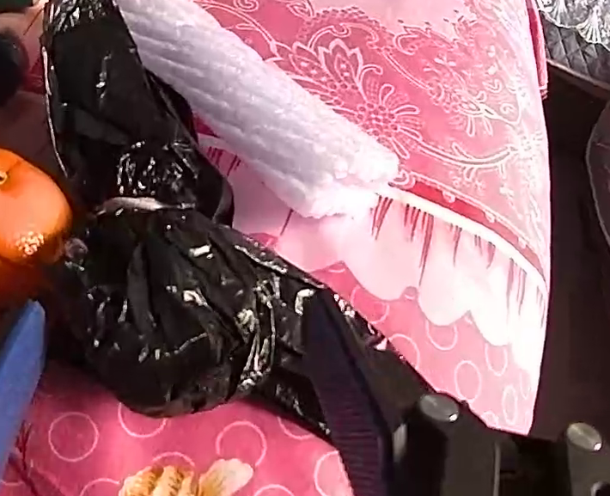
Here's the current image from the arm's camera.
Of the two, the spot at (403, 314) and the spot at (542, 303), which one is farther back? Answer: The spot at (542, 303).
Where along the depth axis is the spot at (420, 360), counting from the camera? Answer: About 6.9 inches.
For the spot at (396, 68) and the spot at (213, 493), whose distance to the camera is larger? Answer: The spot at (396, 68).
How far is the spot at (53, 125) from where the picture was taken? Answer: About 6.1 inches.
